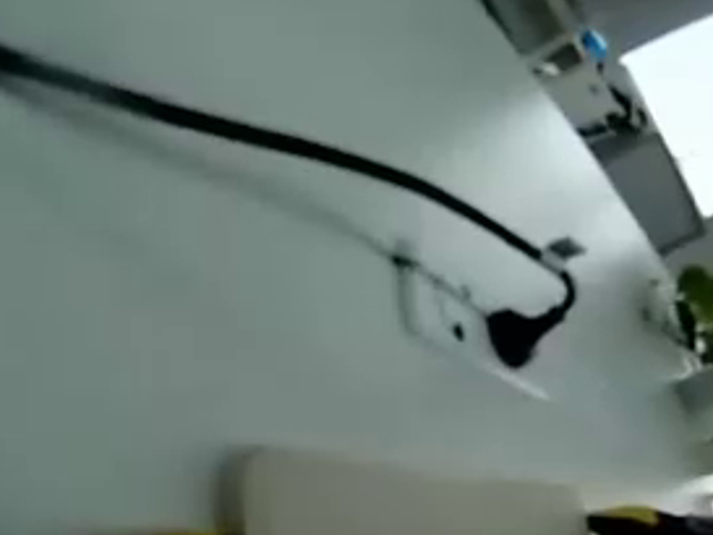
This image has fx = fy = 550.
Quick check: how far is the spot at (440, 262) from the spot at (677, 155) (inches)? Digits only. 127.0
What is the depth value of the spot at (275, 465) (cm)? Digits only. 14.6
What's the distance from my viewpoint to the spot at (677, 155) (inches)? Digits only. 111.9
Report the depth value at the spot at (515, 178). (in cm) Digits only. 47.6
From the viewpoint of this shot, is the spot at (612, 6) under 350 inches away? yes
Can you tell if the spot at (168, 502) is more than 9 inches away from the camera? no
